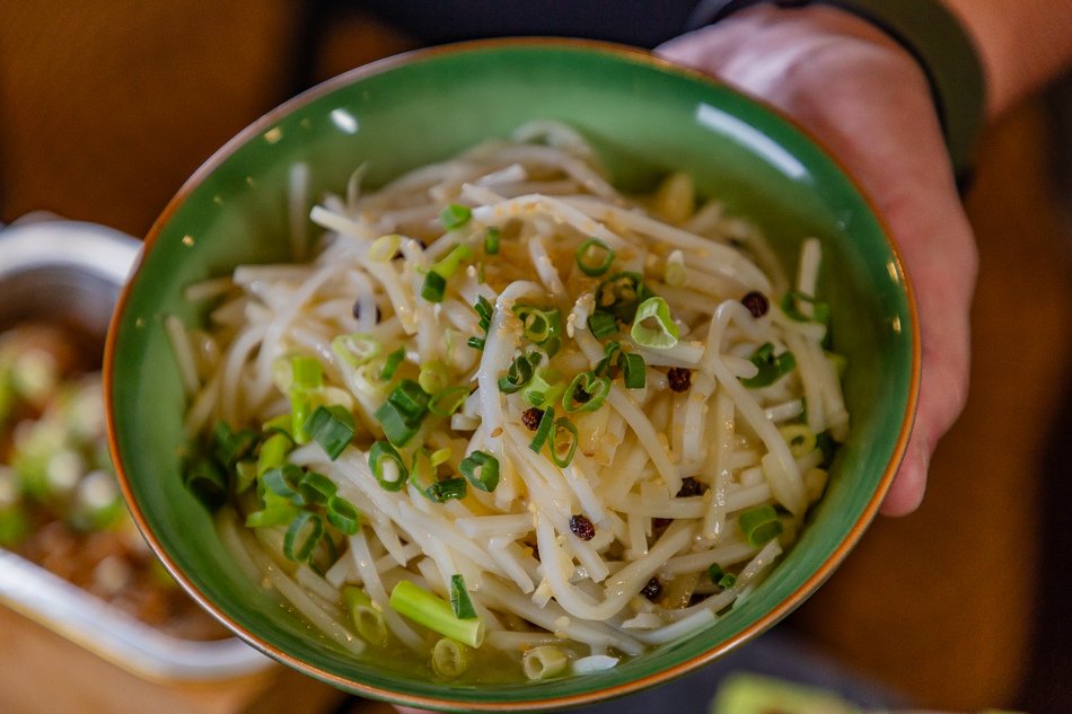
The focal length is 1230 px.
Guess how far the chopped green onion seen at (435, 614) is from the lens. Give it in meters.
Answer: 0.253 meters
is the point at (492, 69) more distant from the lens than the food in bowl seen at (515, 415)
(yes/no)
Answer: Yes
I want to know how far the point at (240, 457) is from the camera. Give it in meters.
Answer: 0.279 meters
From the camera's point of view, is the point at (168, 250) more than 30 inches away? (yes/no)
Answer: No
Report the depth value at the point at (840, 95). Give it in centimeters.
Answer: 33.9 centimeters
